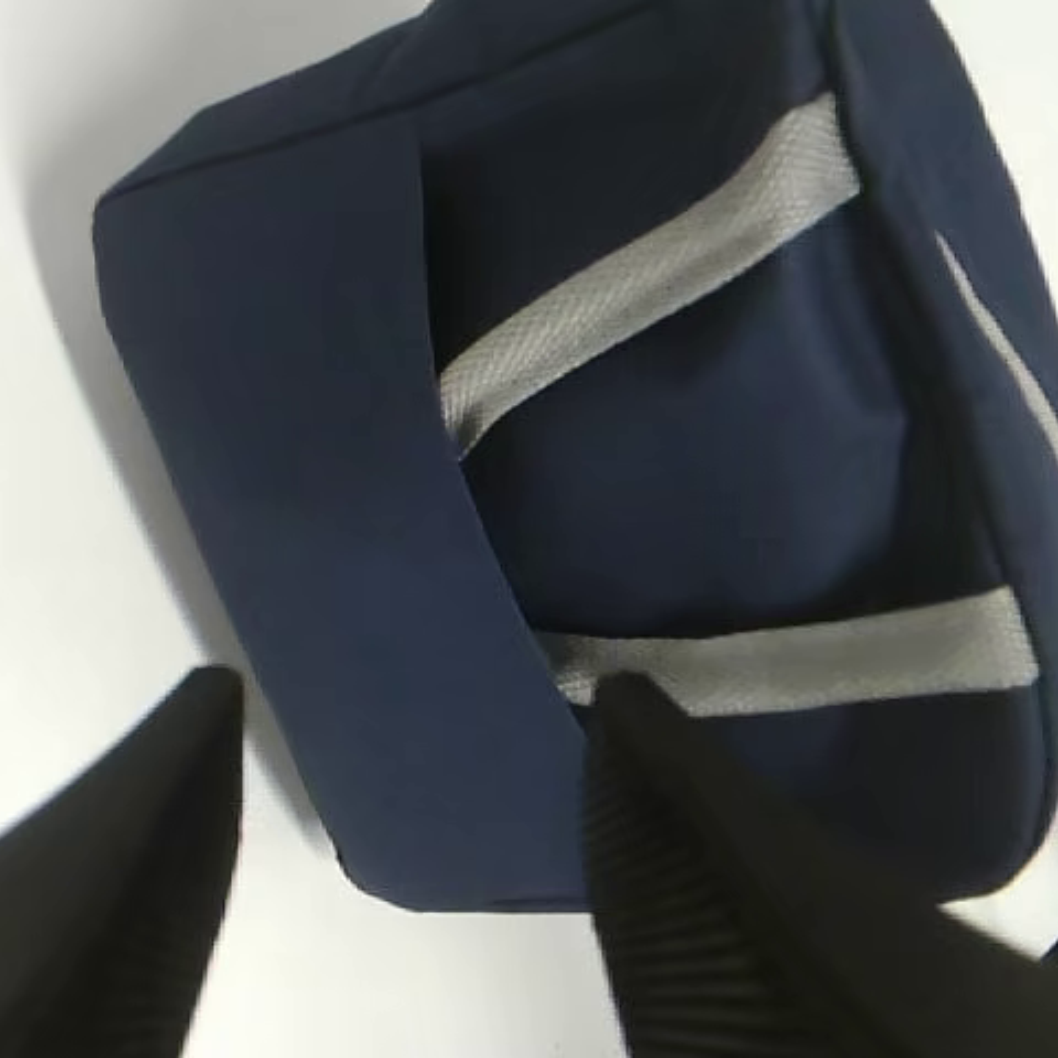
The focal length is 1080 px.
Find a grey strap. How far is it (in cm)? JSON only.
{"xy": [966, 644], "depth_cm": 18.2}
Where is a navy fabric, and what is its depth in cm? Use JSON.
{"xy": [810, 450], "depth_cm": 18.5}
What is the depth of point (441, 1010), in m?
0.42
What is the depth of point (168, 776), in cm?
9.0
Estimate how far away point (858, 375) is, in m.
0.18
